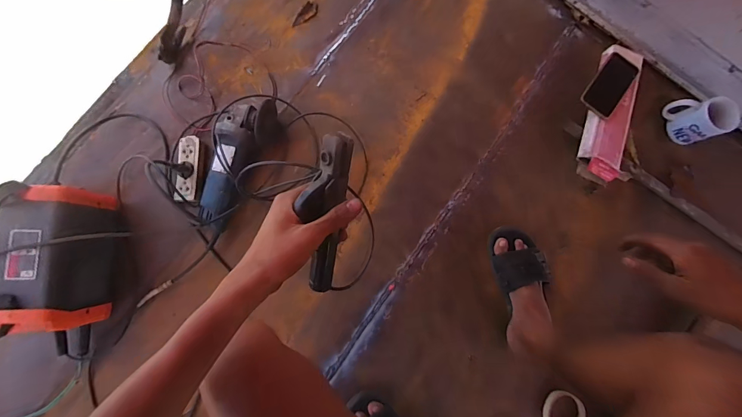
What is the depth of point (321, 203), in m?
0.349
